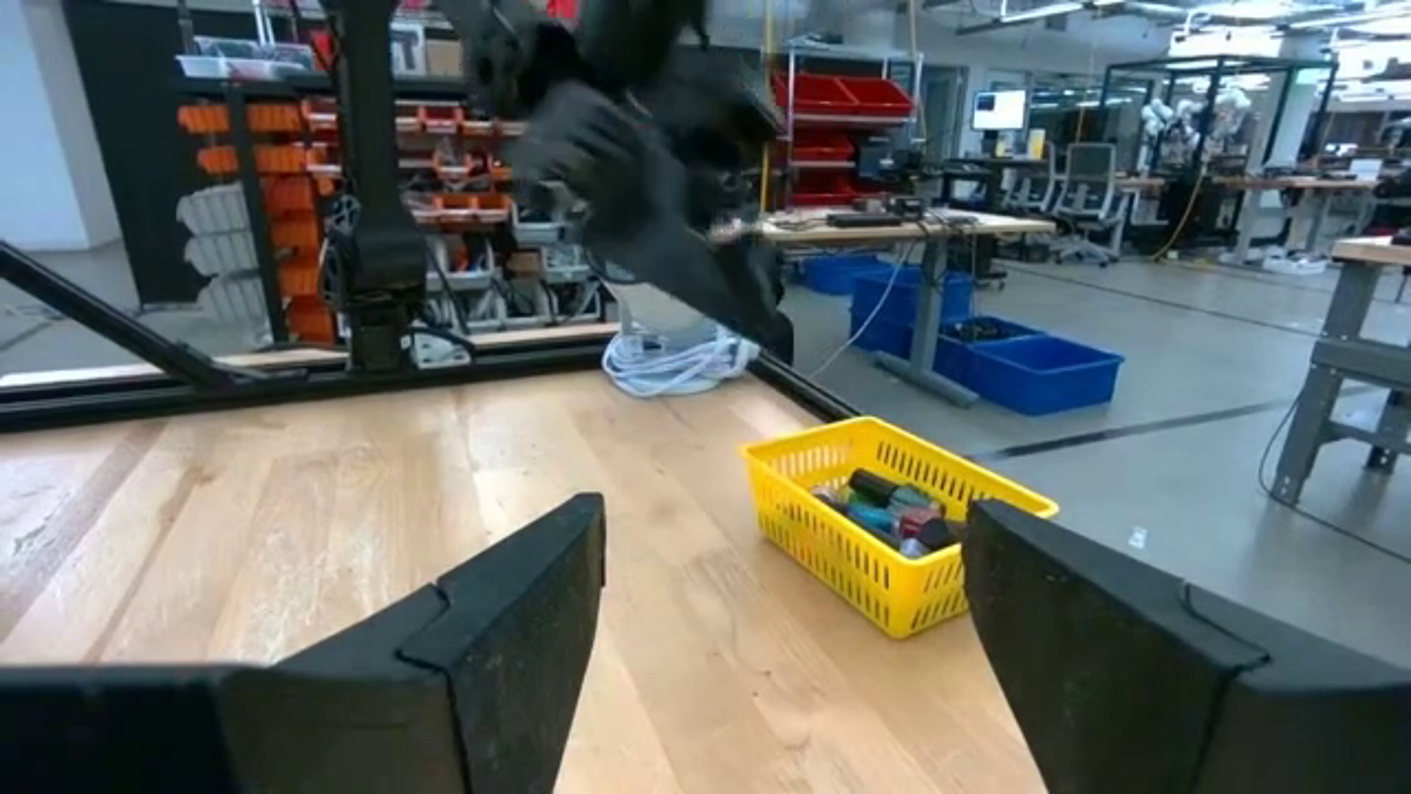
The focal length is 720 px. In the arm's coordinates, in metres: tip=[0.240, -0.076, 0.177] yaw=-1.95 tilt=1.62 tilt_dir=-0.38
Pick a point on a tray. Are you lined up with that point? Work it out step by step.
Tray: at (849, 561)
Where the gripper would land if lowered straight down: below the image
Offset right in the image ≈ 0.063 m
Offset up in the image ≈ 0.229 m
Image right, in the arm's axes = (cos(yaw), sin(yaw)) = (cos(-1.95), sin(-1.95)) = (-0.370, -0.929)
Image up, in the arm's axes = (-sin(yaw), cos(yaw)) = (0.929, -0.370)
Move = offset right × image right + offset up × image up = 0.063 × (-0.370, -0.929) + 0.229 × (0.929, -0.370) = (0.189, -0.143) m
Target = tip + move = (0.240, -0.076) + (0.189, -0.143) = (0.429, -0.219) m
Distance to move = √(0.189² + (-0.143)²) = 0.237 m
Lined up (within 0.02 m)? 0.237 ≥ 0.02, so no
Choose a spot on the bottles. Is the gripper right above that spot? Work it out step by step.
Bottles: at (896, 512)
Where the gripper would land if lowered straight down: below the image
Offset right in the image ≈ 0.097 m
Offset up in the image ≈ 0.273 m
Image right, in the arm's axes = (cos(yaw), sin(yaw)) = (cos(-1.95), sin(-1.95)) = (-0.370, -0.929)
Image up, in the arm's axes = (-sin(yaw), cos(yaw)) = (0.929, -0.370)
Move = offset right × image right + offset up × image up = 0.097 × (-0.370, -0.929) + 0.273 × (0.929, -0.370) = (0.218, -0.191) m
Target = tip + move = (0.240, -0.076) + (0.218, -0.191) = (0.458, -0.267) m
Distance to move = √(0.218² + (-0.191)²) = 0.290 m
Lined up (within 0.02 m)? 0.290 ≥ 0.02, so no
